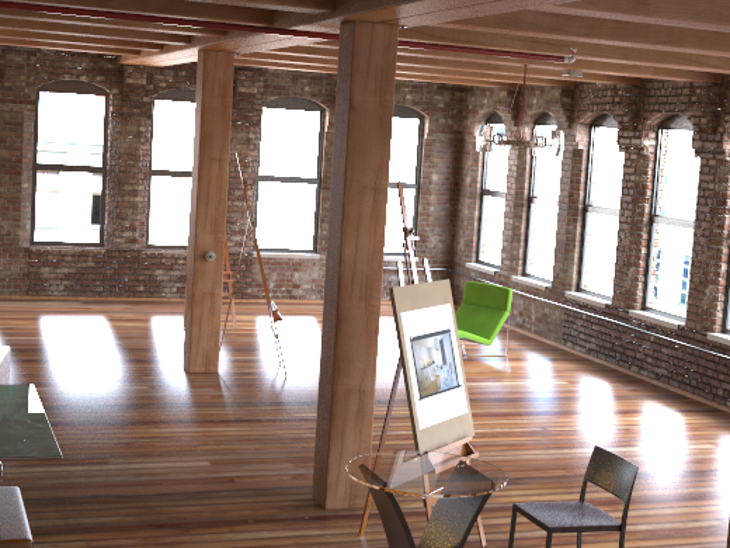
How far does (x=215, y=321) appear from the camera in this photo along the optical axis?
1209 centimetres

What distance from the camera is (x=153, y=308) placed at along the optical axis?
16.1 metres

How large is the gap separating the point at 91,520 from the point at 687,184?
7.69 metres

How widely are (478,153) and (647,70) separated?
595 centimetres

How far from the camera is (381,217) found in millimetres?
7827

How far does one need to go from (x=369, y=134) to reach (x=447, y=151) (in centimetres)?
1026

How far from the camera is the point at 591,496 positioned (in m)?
8.60

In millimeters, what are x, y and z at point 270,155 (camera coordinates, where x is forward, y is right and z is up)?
(17232, -1303, 1637)

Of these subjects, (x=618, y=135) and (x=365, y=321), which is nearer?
(x=365, y=321)

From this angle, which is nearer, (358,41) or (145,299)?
(358,41)

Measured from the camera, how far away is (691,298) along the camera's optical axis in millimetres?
12390

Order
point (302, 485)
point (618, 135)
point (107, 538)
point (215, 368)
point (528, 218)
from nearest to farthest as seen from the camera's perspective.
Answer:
point (107, 538)
point (302, 485)
point (215, 368)
point (618, 135)
point (528, 218)

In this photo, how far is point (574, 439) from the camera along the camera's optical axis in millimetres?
10286

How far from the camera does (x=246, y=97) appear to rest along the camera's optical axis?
16791mm

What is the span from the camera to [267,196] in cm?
1726

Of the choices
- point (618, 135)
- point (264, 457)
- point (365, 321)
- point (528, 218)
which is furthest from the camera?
point (528, 218)

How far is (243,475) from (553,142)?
4364 millimetres

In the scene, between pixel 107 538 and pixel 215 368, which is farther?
pixel 215 368

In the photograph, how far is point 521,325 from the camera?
1597cm

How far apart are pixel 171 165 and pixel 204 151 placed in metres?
5.07

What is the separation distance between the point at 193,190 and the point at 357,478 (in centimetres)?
708

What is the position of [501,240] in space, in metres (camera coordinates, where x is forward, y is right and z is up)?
(16.57, 1.83, 0.44)

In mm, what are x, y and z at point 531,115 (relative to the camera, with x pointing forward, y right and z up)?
(15901, 2139, 2029)
